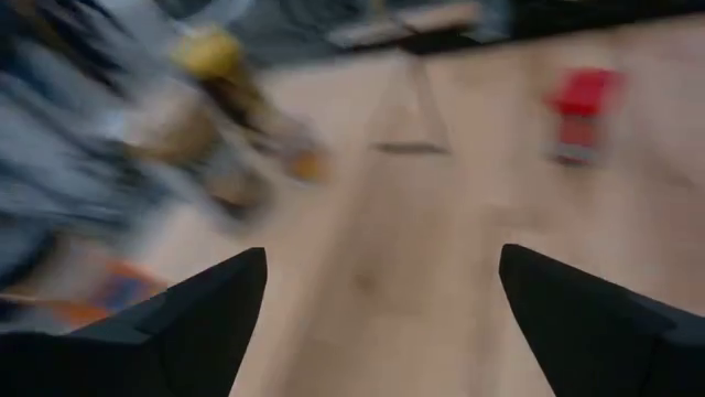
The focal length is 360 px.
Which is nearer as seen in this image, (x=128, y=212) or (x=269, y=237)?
(x=269, y=237)

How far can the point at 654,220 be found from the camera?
12.77 inches

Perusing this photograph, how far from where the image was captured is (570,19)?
1.722ft

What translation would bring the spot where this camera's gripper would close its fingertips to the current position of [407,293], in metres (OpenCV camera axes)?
(0.044, 0.077, 0.264)

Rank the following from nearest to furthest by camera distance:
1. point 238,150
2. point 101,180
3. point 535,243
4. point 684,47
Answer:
1. point 238,150
2. point 535,243
3. point 684,47
4. point 101,180

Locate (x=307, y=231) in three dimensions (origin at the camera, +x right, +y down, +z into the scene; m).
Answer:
(-0.037, 0.022, 0.277)

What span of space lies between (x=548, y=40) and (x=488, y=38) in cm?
8.8

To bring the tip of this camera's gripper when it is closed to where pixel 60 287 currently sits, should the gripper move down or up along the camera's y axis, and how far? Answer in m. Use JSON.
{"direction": "down", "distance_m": 0.029}

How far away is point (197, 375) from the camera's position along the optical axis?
69 millimetres

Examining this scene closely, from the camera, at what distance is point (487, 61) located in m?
0.571

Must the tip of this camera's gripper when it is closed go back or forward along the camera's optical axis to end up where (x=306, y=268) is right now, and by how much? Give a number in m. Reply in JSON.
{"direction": "forward", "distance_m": 0.144}

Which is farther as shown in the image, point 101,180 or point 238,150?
point 101,180

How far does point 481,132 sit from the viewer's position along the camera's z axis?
478mm

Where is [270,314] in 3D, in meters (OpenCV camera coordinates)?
(-0.057, 0.076, 0.240)

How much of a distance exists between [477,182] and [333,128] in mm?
191

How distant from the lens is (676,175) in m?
0.342

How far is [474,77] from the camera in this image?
557 millimetres

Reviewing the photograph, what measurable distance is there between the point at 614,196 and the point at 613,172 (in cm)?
3.2

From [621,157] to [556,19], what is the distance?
0.914 feet

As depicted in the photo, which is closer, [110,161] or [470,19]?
[470,19]

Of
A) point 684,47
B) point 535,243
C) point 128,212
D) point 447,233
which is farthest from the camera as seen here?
point 128,212

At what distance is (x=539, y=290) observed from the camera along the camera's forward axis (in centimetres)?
8.7

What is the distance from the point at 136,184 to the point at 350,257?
2.382 m

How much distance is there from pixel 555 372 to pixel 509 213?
32.8 centimetres

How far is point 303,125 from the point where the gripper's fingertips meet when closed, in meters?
0.187

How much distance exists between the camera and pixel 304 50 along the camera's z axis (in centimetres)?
241.1

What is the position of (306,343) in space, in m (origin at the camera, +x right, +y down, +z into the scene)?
(-0.052, 0.152, 0.382)
